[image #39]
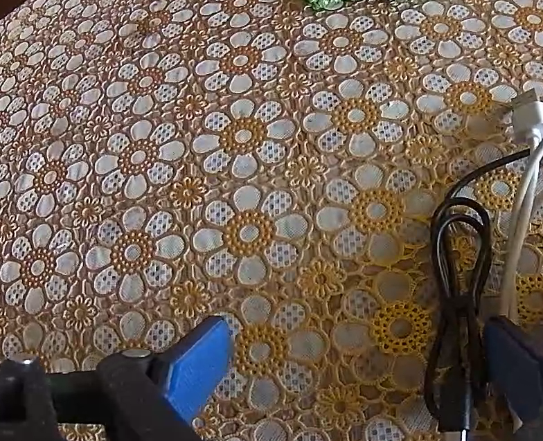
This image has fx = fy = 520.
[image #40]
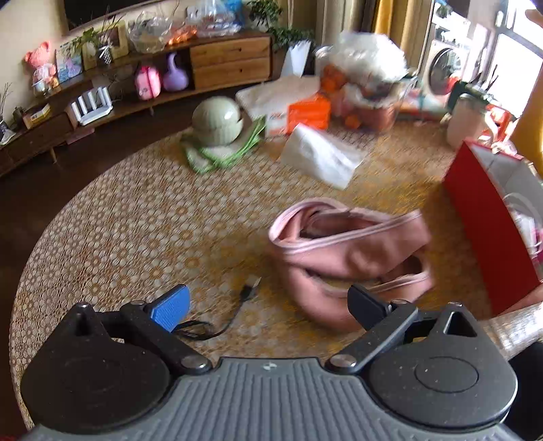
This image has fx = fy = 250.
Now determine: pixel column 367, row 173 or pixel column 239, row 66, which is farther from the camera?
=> pixel column 239, row 66
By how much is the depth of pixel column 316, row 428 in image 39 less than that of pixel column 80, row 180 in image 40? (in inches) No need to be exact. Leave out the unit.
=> 39
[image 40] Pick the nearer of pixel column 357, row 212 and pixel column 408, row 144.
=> pixel column 357, row 212
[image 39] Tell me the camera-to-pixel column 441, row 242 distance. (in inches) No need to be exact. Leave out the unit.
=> 7
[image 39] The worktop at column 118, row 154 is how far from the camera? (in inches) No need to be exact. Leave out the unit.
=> 9
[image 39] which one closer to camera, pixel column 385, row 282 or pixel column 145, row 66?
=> pixel column 385, row 282
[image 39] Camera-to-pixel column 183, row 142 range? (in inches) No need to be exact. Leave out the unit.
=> 9
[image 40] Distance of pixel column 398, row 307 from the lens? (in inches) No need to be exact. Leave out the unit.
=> 3
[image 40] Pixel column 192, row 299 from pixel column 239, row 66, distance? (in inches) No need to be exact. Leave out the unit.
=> 61
